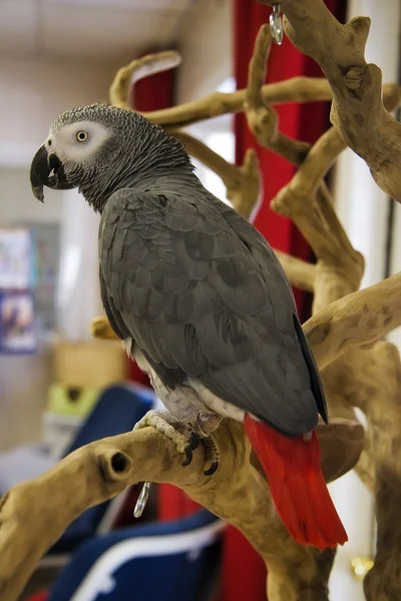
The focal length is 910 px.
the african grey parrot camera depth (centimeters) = 55.4
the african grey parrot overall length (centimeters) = 31.0
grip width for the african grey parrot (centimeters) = 10.7
